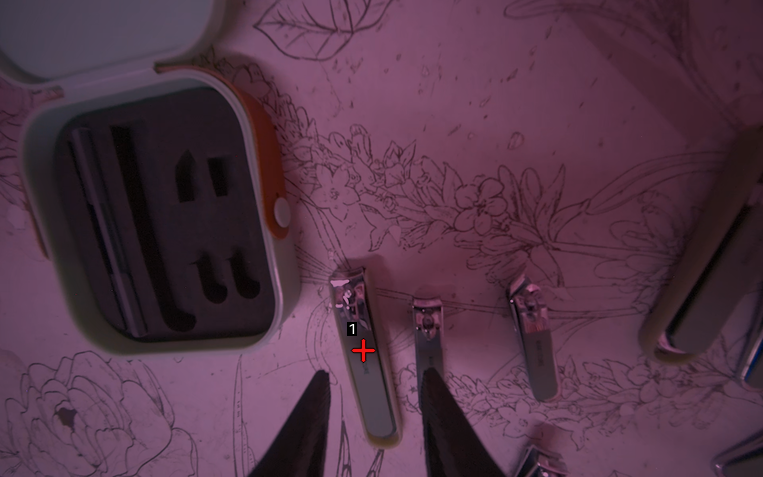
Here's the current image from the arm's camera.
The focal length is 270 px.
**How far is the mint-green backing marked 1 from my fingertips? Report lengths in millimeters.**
Distance is 23 mm.

